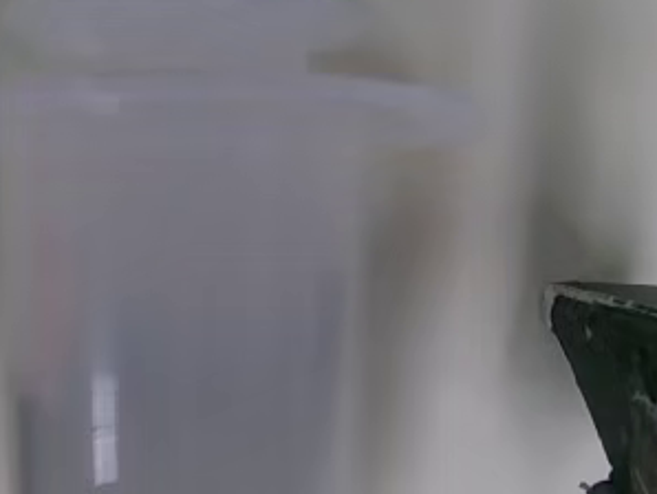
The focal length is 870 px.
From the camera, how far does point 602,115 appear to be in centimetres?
11.1

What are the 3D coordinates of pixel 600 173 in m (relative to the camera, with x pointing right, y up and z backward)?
(0.032, 0.008, -0.111)

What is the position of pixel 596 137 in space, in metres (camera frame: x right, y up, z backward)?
(0.031, 0.013, -0.111)

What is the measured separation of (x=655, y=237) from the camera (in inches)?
4.41

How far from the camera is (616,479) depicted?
9.4cm

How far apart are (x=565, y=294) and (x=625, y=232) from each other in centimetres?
1.8

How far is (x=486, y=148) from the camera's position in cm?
10.8

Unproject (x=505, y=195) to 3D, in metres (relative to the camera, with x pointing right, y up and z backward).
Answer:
(0.021, 0.006, -0.109)

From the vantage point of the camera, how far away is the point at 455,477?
108 millimetres

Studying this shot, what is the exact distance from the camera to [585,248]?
11.1 cm

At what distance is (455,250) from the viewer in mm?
108

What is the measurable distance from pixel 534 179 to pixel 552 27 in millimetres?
18

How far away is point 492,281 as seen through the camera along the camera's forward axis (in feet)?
0.36

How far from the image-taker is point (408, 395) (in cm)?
10.7
